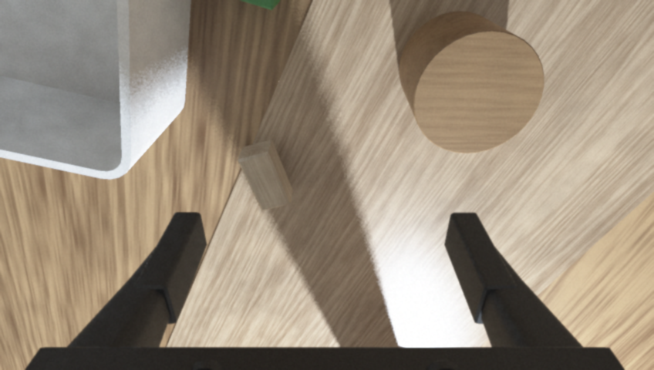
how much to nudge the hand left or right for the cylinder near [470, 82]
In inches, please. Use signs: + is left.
-2.4

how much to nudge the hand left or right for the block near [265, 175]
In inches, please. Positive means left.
1.4

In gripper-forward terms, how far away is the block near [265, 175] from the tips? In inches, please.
4.5

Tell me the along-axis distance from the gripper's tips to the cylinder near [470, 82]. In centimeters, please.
8.3

